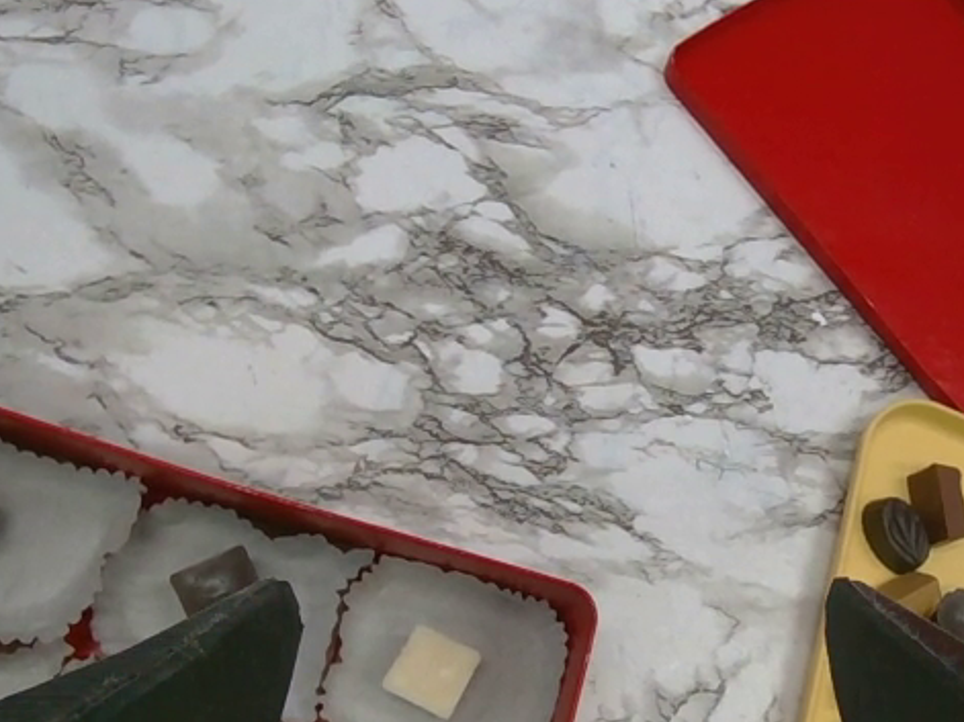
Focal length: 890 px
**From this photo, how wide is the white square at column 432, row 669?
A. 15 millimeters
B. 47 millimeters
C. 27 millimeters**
C

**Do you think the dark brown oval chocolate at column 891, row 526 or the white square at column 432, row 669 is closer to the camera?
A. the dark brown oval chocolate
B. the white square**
B

